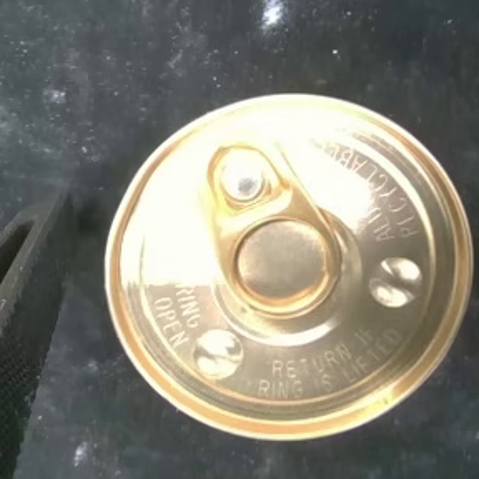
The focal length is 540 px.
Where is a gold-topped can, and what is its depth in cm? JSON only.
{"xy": [288, 255], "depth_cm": 9.6}
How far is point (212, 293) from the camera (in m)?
0.10
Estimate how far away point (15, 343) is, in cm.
9.3
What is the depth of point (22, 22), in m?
0.12
